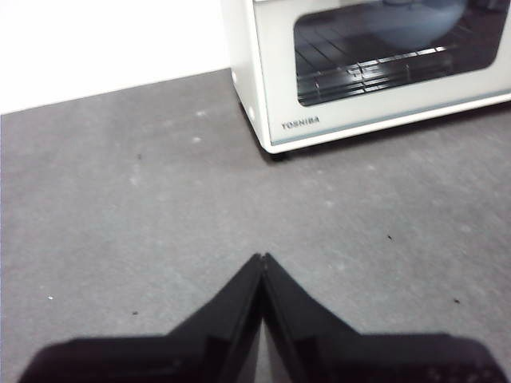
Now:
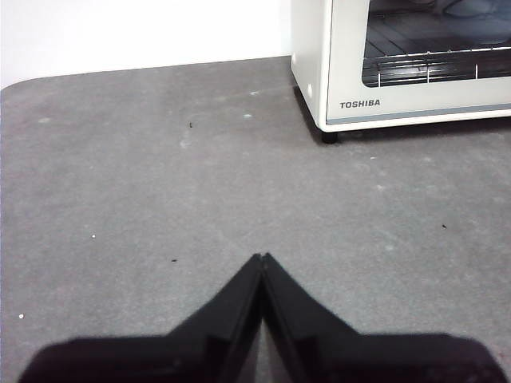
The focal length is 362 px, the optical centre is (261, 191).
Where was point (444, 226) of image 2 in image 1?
[389, 237]
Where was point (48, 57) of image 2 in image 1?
out of view
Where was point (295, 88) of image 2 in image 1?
[240, 104]
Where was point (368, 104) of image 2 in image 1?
[308, 122]
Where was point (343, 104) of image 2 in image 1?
[284, 125]
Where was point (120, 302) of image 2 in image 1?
hidden
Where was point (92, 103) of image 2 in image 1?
[34, 144]
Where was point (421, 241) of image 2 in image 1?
[369, 256]
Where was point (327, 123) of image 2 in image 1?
[272, 144]
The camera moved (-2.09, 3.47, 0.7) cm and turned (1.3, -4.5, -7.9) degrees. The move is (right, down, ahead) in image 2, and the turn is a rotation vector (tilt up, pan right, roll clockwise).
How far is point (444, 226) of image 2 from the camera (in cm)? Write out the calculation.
Match in image 1: (389, 237)
Lens distortion: small
With the camera's turn undone = (389, 237) rotated by (-1.3, 4.5, 7.9) degrees = (414, 267)
Disparity in y = 267 - 226 = 41 px
Pixels from centre = 267 - 191 = 76 px
Depth = (focal length · move down - pixels from centre · move ahead) / disparity = (362 · 3.47 - 76 · 0.7) / 41 = (1256.14 - 53.2) / 41 = 1202.94 / 41 = 29.3 cm
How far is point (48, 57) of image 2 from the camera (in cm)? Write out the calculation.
Match in image 1: out of view, so can't triangulate
Depth by eye ≈ 65.5 cm
